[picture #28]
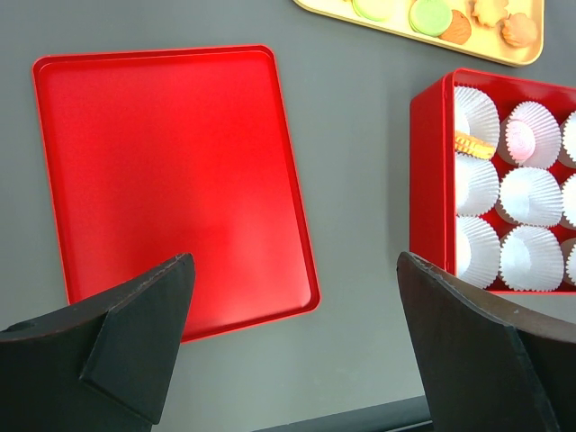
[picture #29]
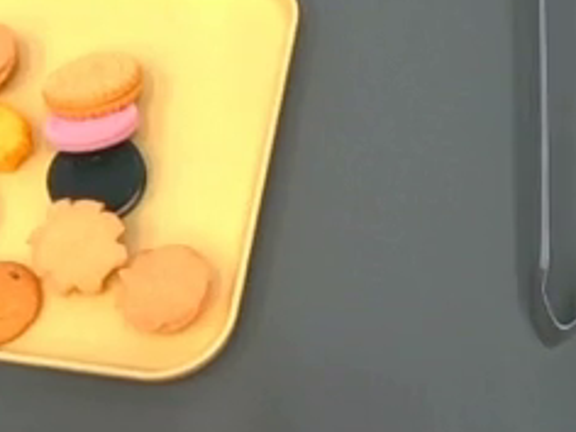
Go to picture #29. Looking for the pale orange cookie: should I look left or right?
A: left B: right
A
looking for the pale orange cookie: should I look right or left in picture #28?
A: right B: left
A
